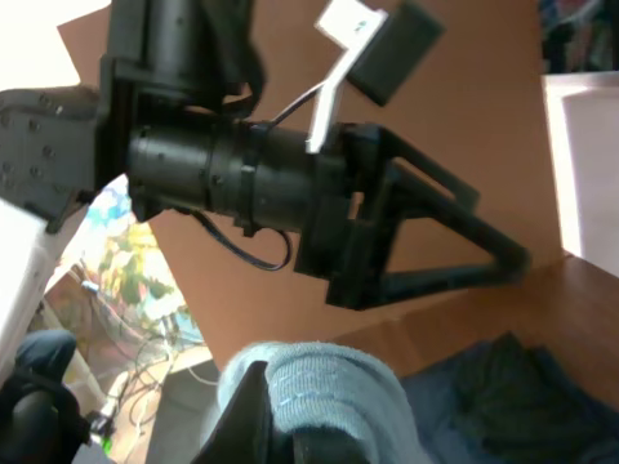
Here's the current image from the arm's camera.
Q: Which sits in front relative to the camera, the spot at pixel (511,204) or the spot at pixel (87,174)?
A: the spot at pixel (87,174)
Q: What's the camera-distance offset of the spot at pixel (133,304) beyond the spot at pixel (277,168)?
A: 168.2 cm
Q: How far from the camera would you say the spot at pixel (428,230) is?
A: 90.9 cm
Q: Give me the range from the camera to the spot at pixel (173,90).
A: 21.1 cm
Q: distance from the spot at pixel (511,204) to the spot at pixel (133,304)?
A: 164.0 cm
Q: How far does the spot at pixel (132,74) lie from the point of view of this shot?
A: 20.9 cm
